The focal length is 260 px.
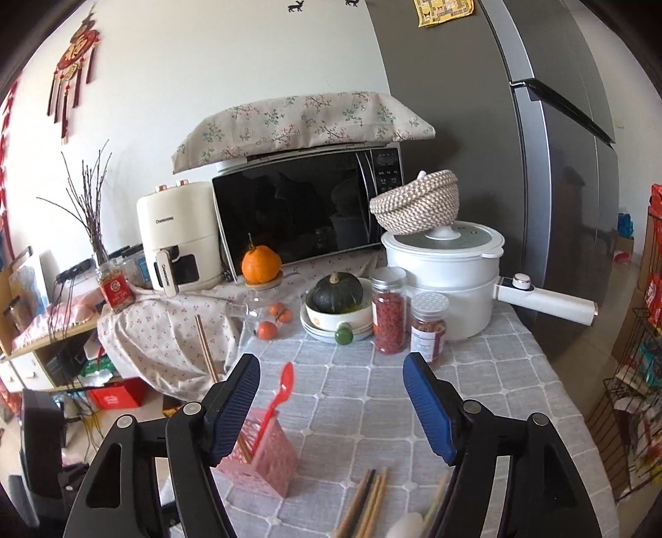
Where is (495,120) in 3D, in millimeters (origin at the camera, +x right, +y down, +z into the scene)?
(370, -388, 392)

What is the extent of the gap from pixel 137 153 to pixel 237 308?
0.71 metres

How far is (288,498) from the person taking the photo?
0.738 ft

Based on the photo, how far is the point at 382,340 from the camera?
0.43 meters

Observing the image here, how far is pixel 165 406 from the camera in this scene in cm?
59.0

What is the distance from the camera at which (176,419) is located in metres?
0.06

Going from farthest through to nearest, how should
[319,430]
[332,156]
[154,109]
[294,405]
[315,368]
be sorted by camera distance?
1. [154,109]
2. [332,156]
3. [315,368]
4. [294,405]
5. [319,430]

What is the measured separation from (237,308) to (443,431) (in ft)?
2.01

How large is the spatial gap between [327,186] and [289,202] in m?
0.10

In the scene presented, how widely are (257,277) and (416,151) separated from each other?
66.1 centimetres

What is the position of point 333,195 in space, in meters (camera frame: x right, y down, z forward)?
(0.001, -0.221, 0.564)

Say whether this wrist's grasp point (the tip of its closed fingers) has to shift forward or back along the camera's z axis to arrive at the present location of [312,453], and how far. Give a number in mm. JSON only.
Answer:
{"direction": "forward", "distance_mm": 155}

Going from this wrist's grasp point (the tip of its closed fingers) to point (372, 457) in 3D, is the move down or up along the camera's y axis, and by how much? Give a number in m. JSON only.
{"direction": "down", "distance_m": 0.172}

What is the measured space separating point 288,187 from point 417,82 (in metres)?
0.56

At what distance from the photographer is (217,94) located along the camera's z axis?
62.3 cm

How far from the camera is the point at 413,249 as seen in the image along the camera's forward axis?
15.21 inches

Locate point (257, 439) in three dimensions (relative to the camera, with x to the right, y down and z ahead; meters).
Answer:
(-0.084, 0.167, 0.243)

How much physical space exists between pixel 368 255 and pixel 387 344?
0.964ft

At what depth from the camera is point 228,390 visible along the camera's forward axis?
0.272ft

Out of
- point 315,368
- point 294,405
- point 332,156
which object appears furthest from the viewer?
point 332,156

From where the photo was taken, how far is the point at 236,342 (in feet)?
1.98

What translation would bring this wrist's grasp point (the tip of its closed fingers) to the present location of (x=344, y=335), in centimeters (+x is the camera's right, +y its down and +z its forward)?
(1.8, 3.6, 28.2)

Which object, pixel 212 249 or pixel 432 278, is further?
pixel 212 249

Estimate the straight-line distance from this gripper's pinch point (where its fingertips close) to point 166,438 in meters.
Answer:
0.09

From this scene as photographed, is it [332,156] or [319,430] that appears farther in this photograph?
[332,156]

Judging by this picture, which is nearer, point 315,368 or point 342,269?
point 315,368

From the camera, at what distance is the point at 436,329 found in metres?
0.35
